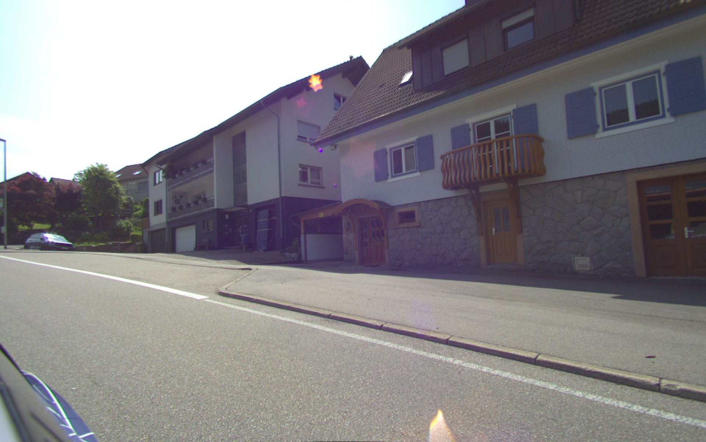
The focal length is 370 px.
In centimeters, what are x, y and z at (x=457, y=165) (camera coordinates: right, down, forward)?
(355, -169, 1183)

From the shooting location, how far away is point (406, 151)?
559 inches

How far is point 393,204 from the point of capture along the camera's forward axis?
14.4 m

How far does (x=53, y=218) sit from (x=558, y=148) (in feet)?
179

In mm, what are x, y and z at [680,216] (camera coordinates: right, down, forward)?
(7818, -83, 8630)

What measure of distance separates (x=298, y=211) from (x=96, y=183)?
3472 centimetres

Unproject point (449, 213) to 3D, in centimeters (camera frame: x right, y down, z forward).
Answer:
(350, -20, 1265)

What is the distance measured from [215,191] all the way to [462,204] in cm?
2193

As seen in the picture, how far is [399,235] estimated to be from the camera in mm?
14135

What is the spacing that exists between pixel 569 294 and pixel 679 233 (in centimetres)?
361

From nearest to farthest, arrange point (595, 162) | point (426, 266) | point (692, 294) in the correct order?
point (692, 294) → point (595, 162) → point (426, 266)

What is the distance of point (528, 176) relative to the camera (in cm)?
1063

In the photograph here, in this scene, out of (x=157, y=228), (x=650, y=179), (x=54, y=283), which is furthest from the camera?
(x=157, y=228)

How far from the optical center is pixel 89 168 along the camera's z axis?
43.2 meters

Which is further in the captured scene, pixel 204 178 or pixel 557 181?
pixel 204 178

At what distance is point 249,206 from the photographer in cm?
2436

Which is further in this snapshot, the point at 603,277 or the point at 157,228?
the point at 157,228

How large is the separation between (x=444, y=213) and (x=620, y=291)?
5.90 metres

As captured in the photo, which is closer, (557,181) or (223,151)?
(557,181)

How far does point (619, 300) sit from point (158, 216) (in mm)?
34844

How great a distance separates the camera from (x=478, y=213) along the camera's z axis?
38.8 ft

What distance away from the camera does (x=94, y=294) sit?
8.56 metres

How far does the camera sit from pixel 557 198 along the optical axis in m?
10.3
